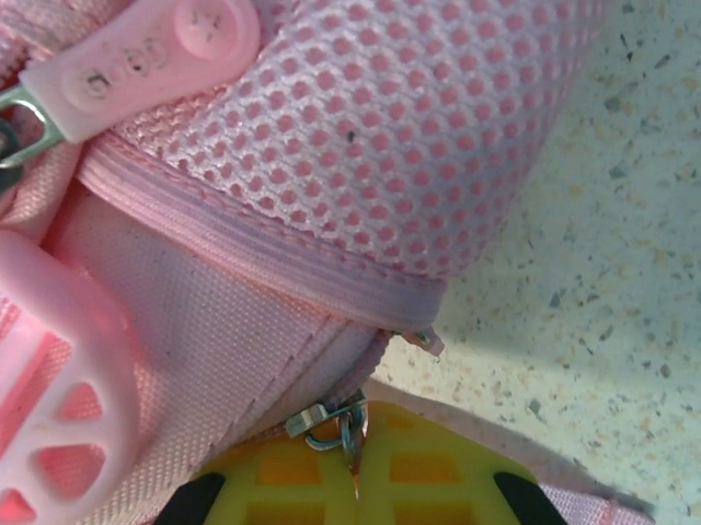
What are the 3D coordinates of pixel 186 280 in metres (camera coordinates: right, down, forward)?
(-0.024, 0.002, 0.063)

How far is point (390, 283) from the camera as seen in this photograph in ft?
0.211

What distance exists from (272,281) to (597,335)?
9.7 centimetres

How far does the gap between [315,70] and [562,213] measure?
8.5cm

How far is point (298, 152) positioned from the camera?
58 millimetres

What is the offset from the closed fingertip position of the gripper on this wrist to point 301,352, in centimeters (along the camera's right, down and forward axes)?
(-0.9, -2.2, -2.8)

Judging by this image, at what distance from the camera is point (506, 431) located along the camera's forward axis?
0.125m

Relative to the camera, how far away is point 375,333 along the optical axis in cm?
7.0

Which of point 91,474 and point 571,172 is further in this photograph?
point 571,172

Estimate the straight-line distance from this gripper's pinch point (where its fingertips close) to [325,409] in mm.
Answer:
25

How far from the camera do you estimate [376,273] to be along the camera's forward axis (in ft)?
0.208

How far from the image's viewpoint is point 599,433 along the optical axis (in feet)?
0.392

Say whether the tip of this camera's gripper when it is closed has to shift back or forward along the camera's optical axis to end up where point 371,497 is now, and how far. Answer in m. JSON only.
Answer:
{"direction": "back", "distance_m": 0.035}

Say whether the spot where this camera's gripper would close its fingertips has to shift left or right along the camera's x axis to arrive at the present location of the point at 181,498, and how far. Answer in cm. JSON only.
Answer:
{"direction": "left", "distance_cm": 2.4}

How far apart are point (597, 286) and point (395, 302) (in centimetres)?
7.8

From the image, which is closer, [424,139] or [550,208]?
[424,139]

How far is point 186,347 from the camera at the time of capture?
6.4 centimetres

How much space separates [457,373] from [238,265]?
0.086 meters

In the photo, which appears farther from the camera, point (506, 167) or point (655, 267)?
point (655, 267)

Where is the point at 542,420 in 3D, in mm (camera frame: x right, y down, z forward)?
(55, 44, 122)

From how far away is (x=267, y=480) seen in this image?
62 mm

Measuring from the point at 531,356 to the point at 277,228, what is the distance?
91 mm

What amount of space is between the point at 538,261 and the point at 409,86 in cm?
7.7

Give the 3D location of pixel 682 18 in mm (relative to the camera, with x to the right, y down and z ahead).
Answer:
(80, -60, 103)

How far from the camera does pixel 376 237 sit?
2.45 inches
